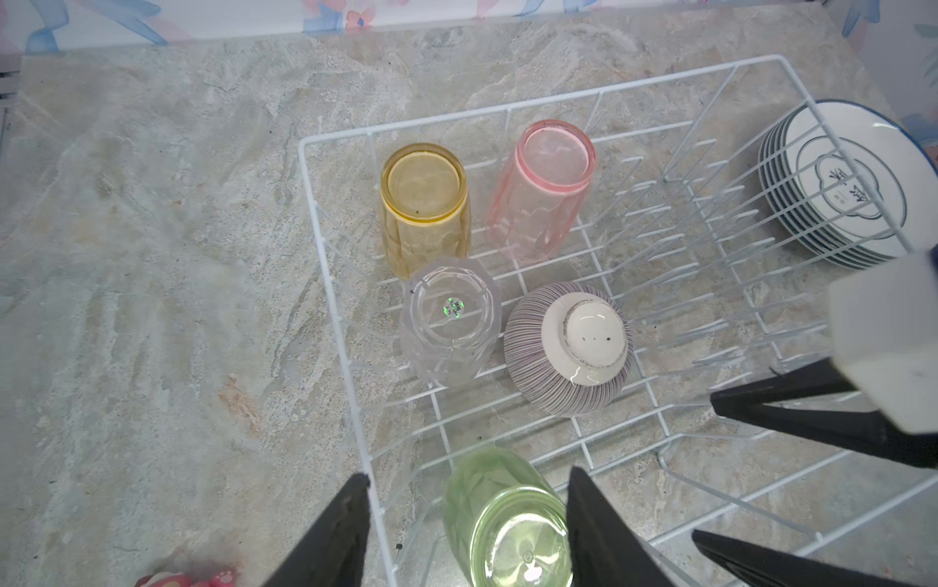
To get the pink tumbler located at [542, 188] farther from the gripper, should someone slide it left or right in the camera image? right
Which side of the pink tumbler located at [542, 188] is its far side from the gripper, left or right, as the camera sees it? right
